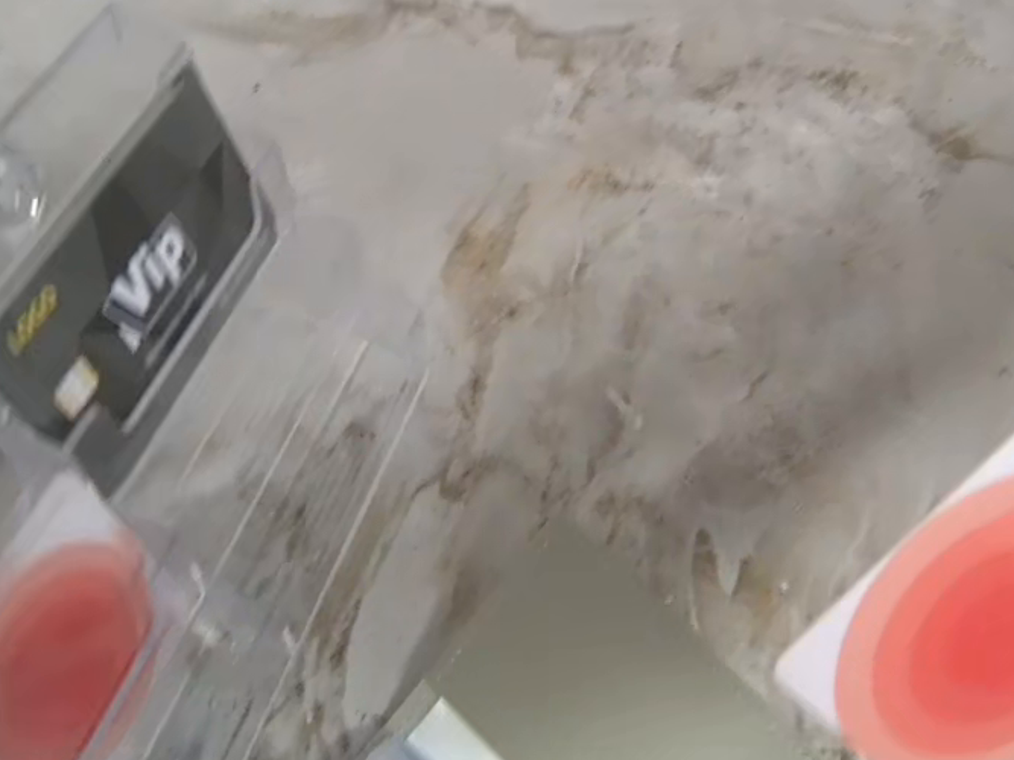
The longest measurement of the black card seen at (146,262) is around 3.4 in.
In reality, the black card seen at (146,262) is 1.8 in wide.
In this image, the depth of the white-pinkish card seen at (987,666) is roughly 6.1 in.
